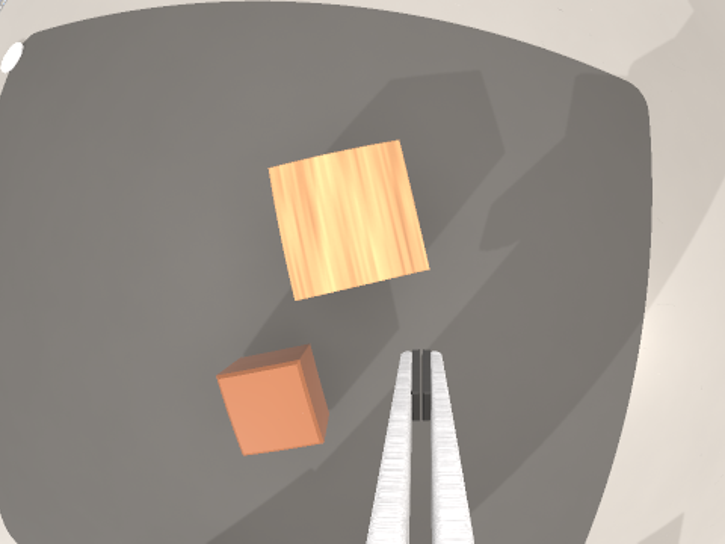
> At what distance from the camera does the cube at (x=348, y=219) appear?
[A] 0.180 meters
[B] 0.106 meters
[C] 0.304 meters
[D] 0.063 meters
B
> camera to the spot at (x=570, y=26) distance pls
[A] 0.285 meters
[B] 0.148 meters
[C] 0.550 meters
[D] 1.060 meters
B
> Which is nearer in depth, the spot at (x=446, y=197) or the block at (x=275, y=401)?
[A] the block at (x=275, y=401)
[B] the spot at (x=446, y=197)
A
> What's the range from the camera to the spot at (x=681, y=313)?
[A] 0.090 meters
[B] 0.148 meters
[C] 0.055 meters
[D] 0.243 meters
B
